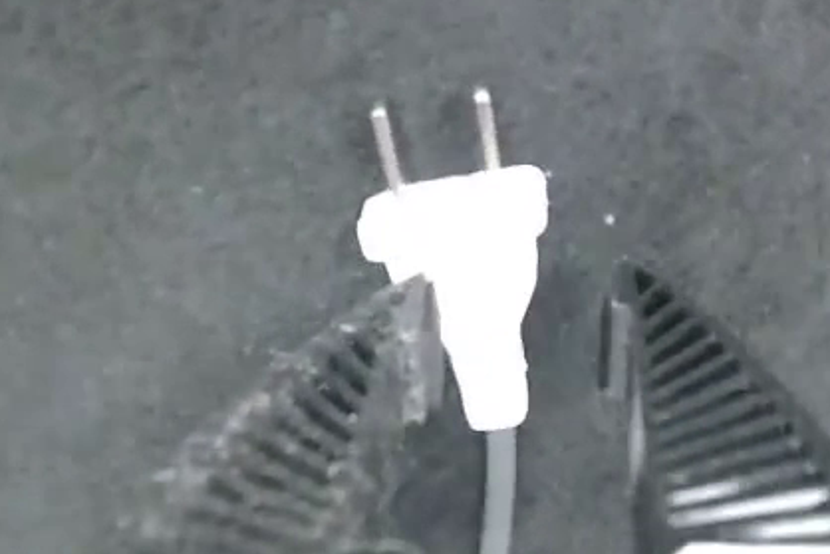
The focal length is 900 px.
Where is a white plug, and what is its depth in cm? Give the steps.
Pixel: (465, 231)
Opposite edges: (361, 246), (537, 265)
Size in pixels = sqrt((537 - 361)^2 + (265 - 246)^2) = 177 px
Actual size ≈ 2.4 cm
Depth = focal length * actual size / size in pixels = 900 * 2.4 / 177 = 12.2 cm
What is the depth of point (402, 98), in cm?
11.7
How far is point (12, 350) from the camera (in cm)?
11.9
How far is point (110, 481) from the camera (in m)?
0.128
